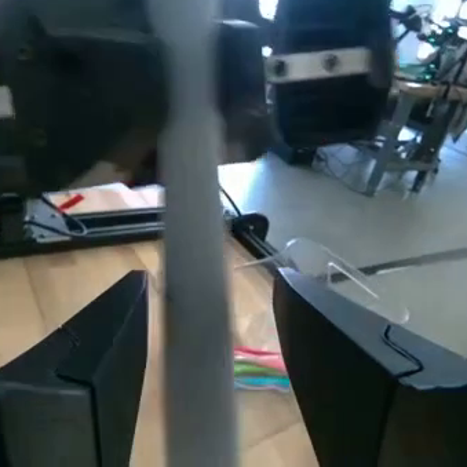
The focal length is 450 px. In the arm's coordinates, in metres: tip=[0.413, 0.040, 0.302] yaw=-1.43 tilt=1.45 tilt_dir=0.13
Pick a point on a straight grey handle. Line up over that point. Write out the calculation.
Straight grey handle: at (186, 219)
Going straight down, the gripper lands at: (219, 293)
Offset right in the picture ≈ -0.010 m
Offset up in the picture ≈ -0.002 m
Picture right, in the arm's axes = (cos(yaw), sin(yaw)) = (cos(-1.43), sin(-1.43)) = (0.140, -0.990)
Picture up, in the arm's axes = (-sin(yaw), cos(yaw)) = (0.990, 0.140)
Move = offset right × picture right + offset up × picture up = -0.010 × (0.140, -0.990) + (-0.002) × (0.990, 0.140) = (-0.003, 0.010) m
Goal = tip + move = (0.413, 0.040) + (-0.003, 0.010) = (0.410, 0.050) m
Distance to move = √((-0.003)² + 0.010²) = 0.010 m
Lined up already (within 0.02 m)? 0.010 < 0.02, so yes
